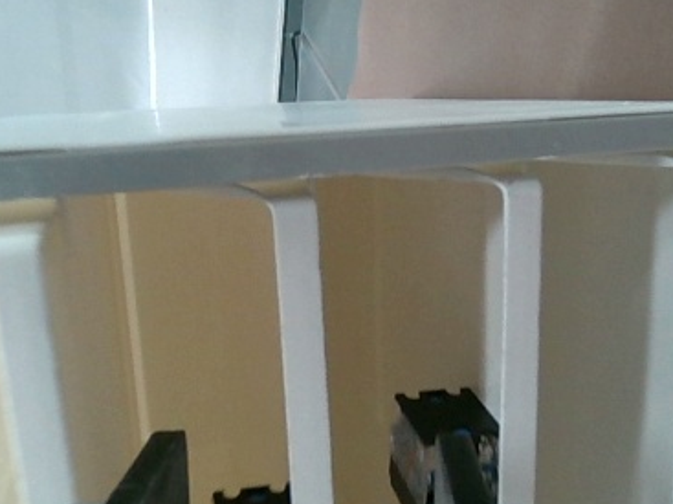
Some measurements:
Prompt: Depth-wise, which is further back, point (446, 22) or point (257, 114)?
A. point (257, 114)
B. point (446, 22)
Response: B

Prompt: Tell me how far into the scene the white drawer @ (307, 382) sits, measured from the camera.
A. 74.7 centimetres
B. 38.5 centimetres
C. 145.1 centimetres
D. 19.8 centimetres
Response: D

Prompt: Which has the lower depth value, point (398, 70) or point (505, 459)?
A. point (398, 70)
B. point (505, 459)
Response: B

